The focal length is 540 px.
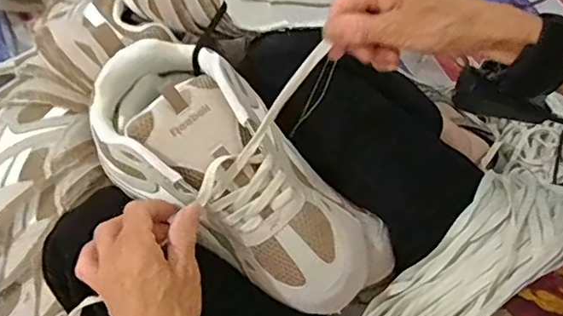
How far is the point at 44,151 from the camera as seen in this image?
1.692 feet

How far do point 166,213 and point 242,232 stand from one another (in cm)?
5.8

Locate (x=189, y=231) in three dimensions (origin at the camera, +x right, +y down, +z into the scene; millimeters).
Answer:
(-65, 52, 391)

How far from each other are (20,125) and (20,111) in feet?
0.046

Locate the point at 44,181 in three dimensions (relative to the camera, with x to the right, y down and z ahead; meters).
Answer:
(-0.220, 0.022, 0.520)

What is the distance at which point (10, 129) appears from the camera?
0.535 m

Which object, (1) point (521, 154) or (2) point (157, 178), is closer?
(2) point (157, 178)

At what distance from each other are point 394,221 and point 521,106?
0.144 m

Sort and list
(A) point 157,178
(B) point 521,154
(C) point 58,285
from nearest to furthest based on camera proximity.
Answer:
(A) point 157,178, (C) point 58,285, (B) point 521,154

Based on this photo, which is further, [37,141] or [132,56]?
[37,141]

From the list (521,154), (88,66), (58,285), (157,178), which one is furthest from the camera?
(521,154)

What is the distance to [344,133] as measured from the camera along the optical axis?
1.532 ft

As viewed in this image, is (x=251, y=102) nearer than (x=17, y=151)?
Yes

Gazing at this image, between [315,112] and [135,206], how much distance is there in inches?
6.64

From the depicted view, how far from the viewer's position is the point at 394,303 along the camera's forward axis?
1.422 ft

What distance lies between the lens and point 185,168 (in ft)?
1.322

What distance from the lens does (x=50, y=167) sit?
20.29 inches

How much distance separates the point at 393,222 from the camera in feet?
1.530

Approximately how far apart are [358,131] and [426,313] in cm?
16.0

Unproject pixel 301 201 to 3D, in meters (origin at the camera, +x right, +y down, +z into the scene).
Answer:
(0.016, 0.034, 0.421)

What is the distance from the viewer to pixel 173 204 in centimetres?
41.5

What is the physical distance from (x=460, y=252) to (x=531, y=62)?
156mm

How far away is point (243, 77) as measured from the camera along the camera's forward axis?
0.473 metres
